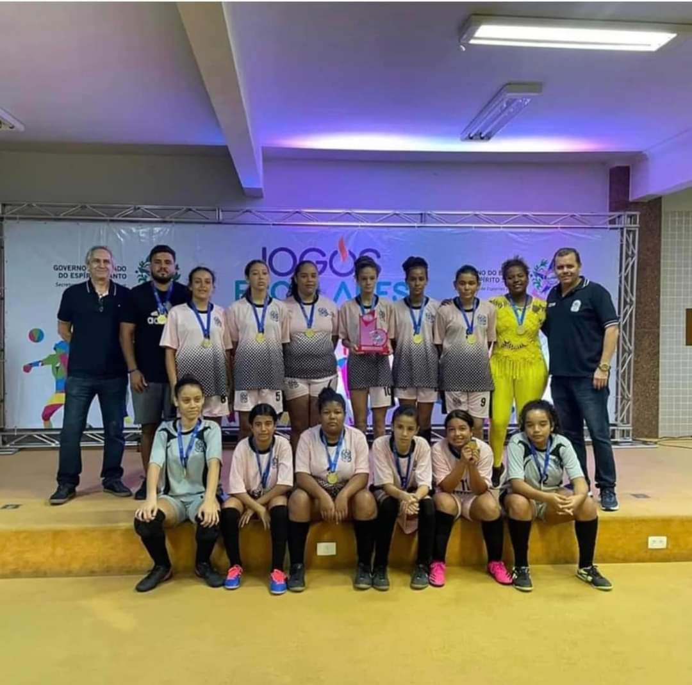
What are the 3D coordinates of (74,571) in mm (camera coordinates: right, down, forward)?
(-1333, 1127, 2945)

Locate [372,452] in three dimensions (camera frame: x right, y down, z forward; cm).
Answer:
(13, 55, 299)

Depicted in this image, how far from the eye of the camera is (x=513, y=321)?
3.40m

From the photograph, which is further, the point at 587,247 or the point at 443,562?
the point at 587,247

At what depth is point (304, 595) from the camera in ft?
8.92

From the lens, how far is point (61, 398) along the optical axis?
16.2ft

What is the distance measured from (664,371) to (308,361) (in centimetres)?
388

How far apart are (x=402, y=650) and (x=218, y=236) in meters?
3.71

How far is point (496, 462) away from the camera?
3551 millimetres

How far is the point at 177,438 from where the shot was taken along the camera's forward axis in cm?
290

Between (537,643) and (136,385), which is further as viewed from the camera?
(136,385)

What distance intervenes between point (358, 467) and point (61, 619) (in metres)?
1.43

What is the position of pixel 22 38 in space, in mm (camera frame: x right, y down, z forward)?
(-1611, -1514, 2982)

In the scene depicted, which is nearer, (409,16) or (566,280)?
(409,16)

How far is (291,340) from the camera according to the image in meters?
3.36

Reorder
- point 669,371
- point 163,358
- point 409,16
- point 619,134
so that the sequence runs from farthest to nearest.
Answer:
point 669,371, point 619,134, point 163,358, point 409,16

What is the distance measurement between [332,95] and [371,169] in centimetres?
165

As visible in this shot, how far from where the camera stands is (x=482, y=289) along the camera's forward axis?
523 centimetres

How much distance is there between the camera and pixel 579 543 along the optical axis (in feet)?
9.52

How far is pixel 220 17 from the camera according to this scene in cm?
231

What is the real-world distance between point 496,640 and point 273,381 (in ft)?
5.34

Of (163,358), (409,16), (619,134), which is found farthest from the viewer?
(619,134)

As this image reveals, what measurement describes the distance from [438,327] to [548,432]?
0.89m
